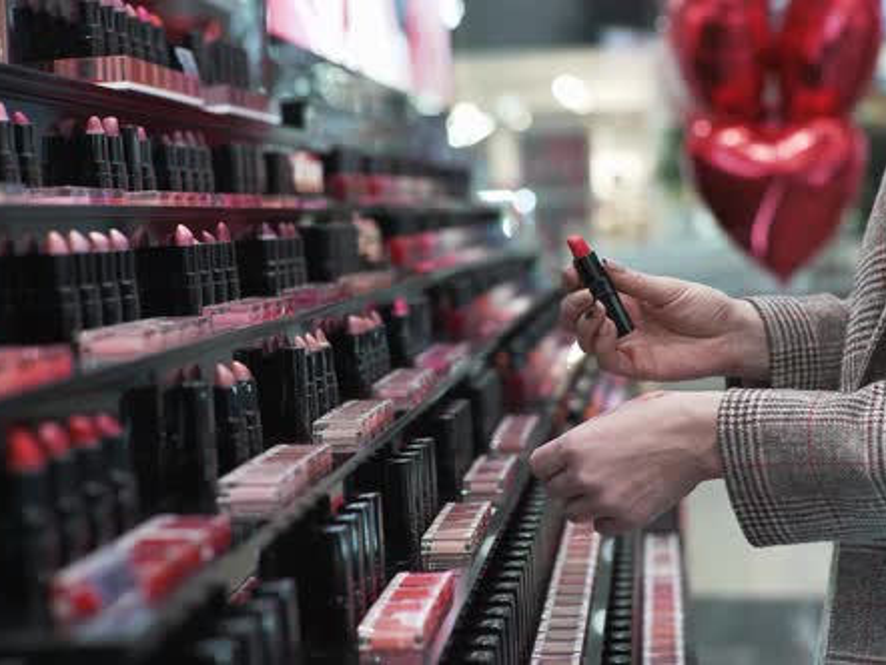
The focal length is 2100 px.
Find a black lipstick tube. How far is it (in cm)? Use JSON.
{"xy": [600, 287], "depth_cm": 140.1}
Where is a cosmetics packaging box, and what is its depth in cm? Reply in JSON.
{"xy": [137, 567], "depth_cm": 98.4}
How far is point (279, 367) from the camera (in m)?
1.32
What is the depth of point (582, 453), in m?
1.19
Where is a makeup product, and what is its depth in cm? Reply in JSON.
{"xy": [31, 515], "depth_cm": 96.3}
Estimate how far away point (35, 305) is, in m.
1.11
